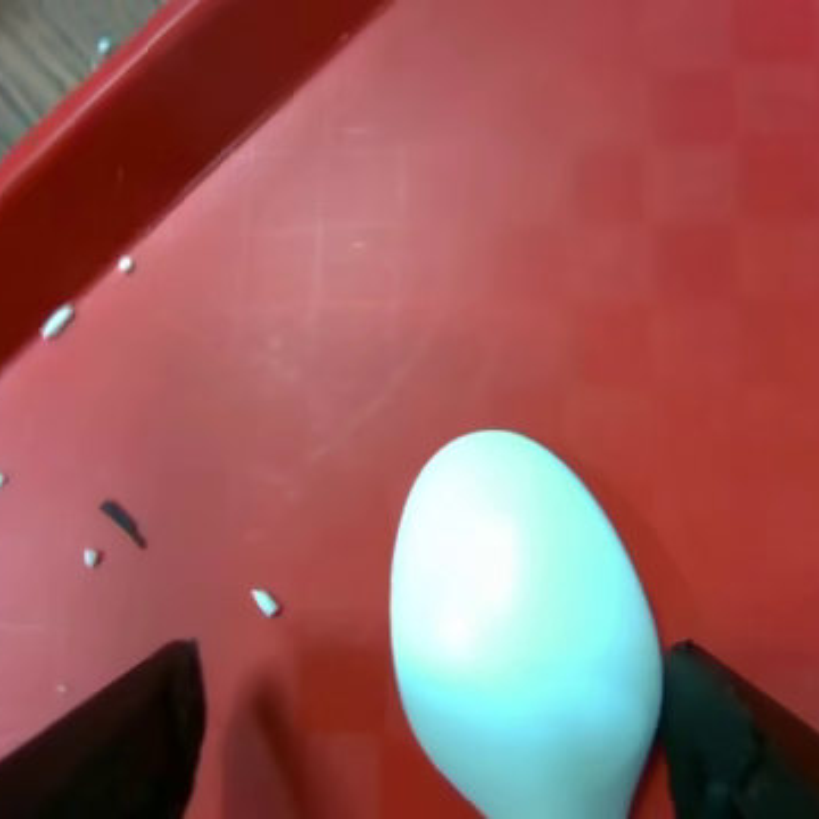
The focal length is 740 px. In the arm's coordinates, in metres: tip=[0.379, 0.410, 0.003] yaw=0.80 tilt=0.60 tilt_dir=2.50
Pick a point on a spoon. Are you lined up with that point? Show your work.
Spoon: at (526, 615)
Going straight down, the gripper lands at: (431, 677)
Error right in the picture ≈ 0.011 m
Error up in the picture ≈ 0.008 m
Picture right, in the arm's axes = (cos(yaw), sin(yaw)) = (cos(0.80), sin(0.80)) = (0.697, 0.717)
Picture up, in the arm's axes = (-sin(yaw), cos(yaw)) = (-0.717, 0.697)
Move = error right × picture right + error up × picture up = 0.011 × (0.697, 0.717) + 0.008 × (-0.717, 0.697) = (0.002, 0.013) m
Target = tip + move = (0.379, 0.410) + (0.002, 0.013) = (0.381, 0.423) m
Length of the move = √(0.002² + 0.013²) = 0.013 m
Lined up (within 0.02 m)? 0.013 < 0.02, so yes
